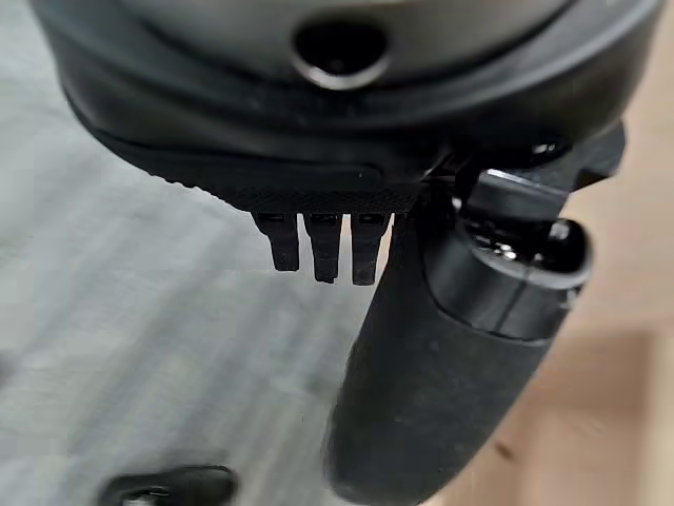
From the look of it, pixel <371, 200> is 78 millimeters from the camera.
For pixel <206, 97> versus pixel <170, 345>, closer to the camera is pixel <206, 97>.
distance from pixel <203, 313> to pixel <170, 345> is roughly 71 millimeters
The scene depth at pixel <281, 464> is 576 millimeters.
